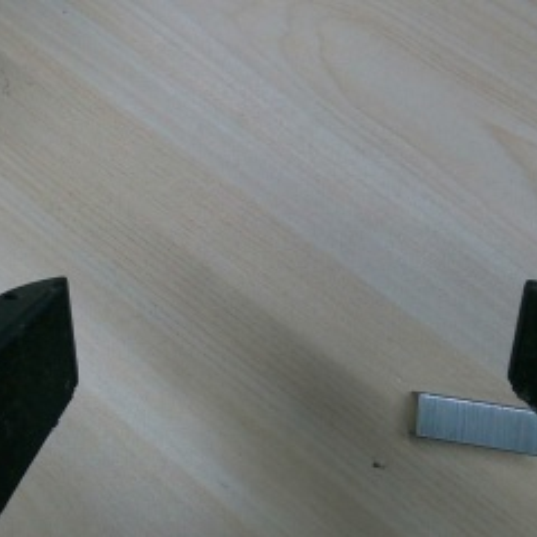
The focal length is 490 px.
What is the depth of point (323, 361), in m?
0.15
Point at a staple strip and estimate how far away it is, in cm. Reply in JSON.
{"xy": [479, 424], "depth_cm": 13.7}
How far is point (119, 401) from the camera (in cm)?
15.1
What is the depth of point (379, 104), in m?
0.17
